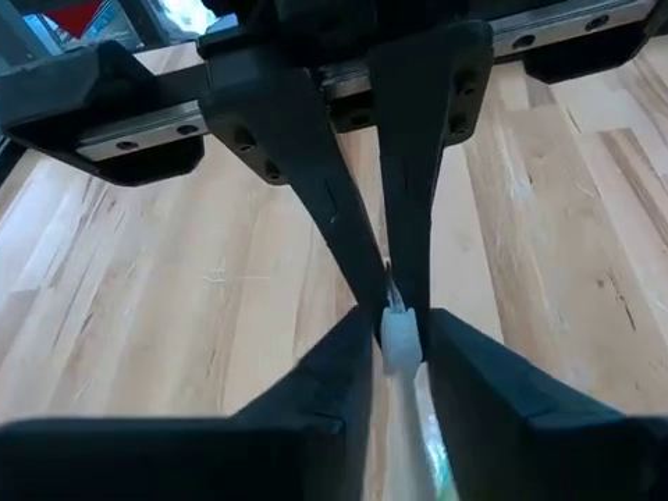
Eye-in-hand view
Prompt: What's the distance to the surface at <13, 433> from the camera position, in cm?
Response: That's 3.5 cm.

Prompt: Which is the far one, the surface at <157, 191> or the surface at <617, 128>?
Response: The surface at <157, 191>.

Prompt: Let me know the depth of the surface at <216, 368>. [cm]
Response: About 30.9 cm from the camera.

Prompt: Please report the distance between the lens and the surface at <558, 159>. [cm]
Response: Roughly 34.9 cm from the viewpoint.

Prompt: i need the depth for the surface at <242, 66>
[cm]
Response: Estimated at 11.6 cm.

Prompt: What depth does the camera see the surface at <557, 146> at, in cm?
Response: Roughly 35.6 cm from the viewpoint.

